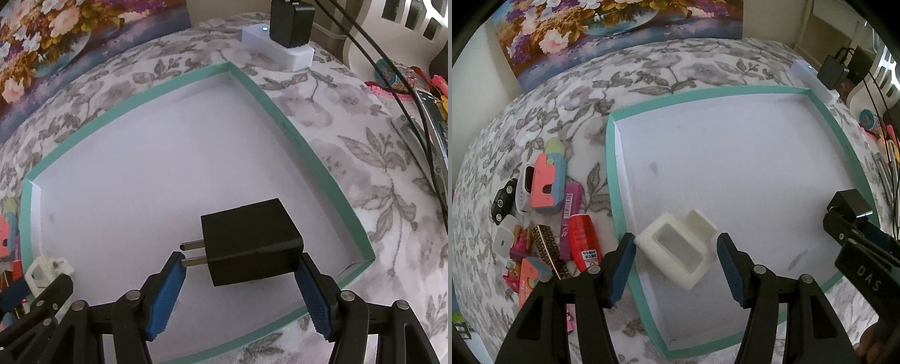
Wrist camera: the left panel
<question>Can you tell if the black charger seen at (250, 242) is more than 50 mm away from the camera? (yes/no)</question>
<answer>yes</answer>
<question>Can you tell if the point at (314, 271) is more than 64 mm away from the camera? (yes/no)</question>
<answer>yes</answer>
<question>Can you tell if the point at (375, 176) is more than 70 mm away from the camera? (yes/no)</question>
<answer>yes</answer>
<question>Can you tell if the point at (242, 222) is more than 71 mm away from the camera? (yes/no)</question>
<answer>yes</answer>
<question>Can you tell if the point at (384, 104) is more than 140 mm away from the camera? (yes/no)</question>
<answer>yes</answer>
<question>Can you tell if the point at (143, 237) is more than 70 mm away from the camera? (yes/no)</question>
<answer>yes</answer>
